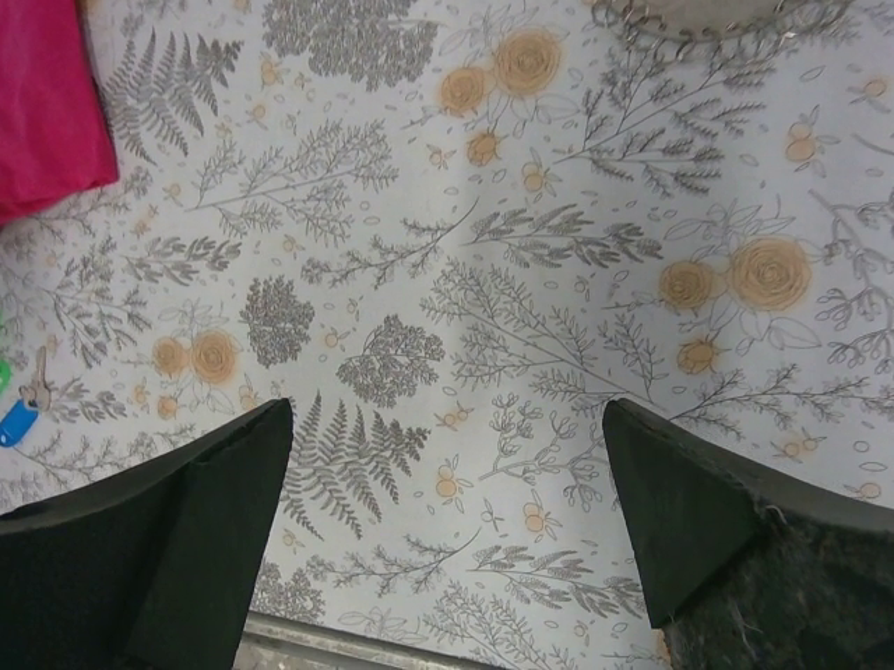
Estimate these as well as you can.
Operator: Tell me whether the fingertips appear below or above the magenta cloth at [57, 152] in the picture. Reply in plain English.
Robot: In the picture, the fingertips are below the magenta cloth at [57, 152].
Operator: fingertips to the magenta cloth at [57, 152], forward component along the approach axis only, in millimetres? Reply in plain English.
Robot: The approach depth from the fingertips to the magenta cloth at [57, 152] is about 290 millimetres.
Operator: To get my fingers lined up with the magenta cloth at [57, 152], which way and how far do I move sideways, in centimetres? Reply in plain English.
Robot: The left/right gap between the gripper fingers and the magenta cloth at [57, 152] measures 29.9 centimetres left.
